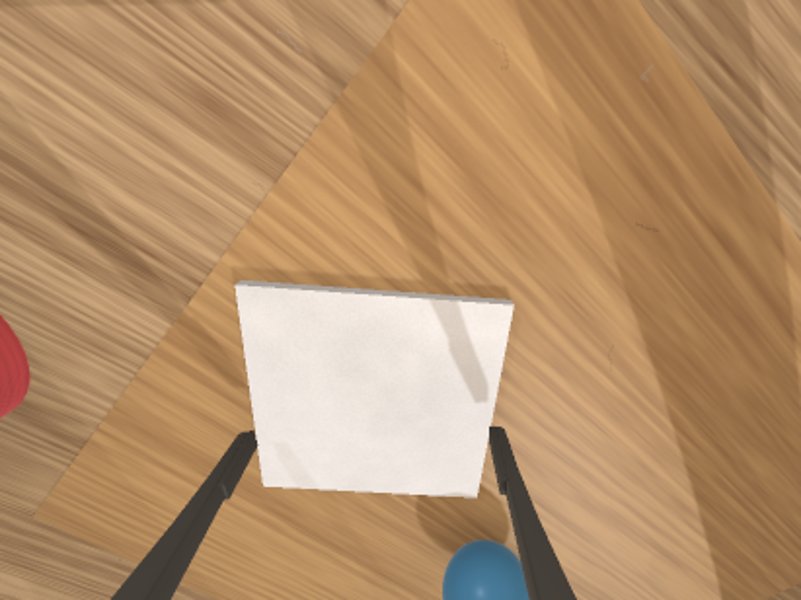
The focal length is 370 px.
In end-effector coordinates, the vertical delta from the gripper's pointing axis to the ball is sixty-eight millimetres down.
Along the gripper's pointing direction, the tile lies ahead of the fingertips by ten millimetres.
The alignment correction needed for the tile in the gripper's frame is one millimetre left and fourteen millimetres up.
For alignment with the ball, the direction of travel is right.
The side offset from the fingertips to the spot at (x=8, y=571) works out to one hundred ninety-five millimetres left.
Along the camera's viewing axis, the ball is one hundred forty-eight millimetres out.
Only counting the approach direction, the spot at (x=478, y=289) is forward of the fingertip plane by fifteen millimetres.
